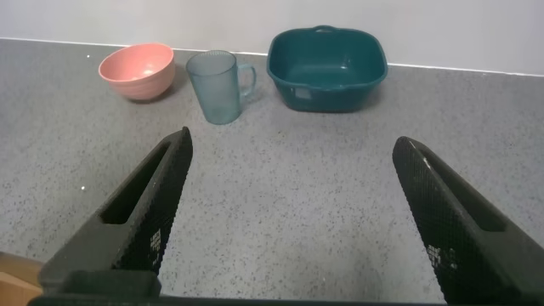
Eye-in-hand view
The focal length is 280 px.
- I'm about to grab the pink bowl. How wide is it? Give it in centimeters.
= 14.1
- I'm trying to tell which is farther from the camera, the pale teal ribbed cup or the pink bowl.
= pink bowl
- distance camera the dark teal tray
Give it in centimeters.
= 60.5
